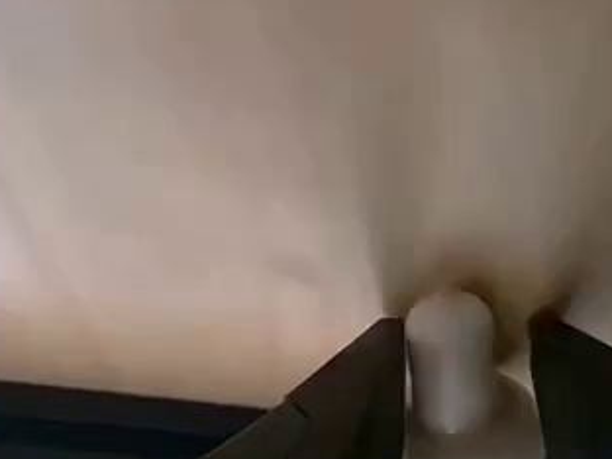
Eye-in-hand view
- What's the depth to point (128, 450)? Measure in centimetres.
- 14.7 cm, roughly.
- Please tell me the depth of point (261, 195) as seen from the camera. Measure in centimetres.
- 9.3 cm or so.
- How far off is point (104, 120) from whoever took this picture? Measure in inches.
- That's 3.5 in.
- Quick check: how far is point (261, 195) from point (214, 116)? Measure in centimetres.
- roughly 1.4 cm
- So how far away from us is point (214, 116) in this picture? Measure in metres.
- Its depth is about 0.084 m.
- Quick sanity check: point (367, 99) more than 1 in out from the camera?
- Yes.
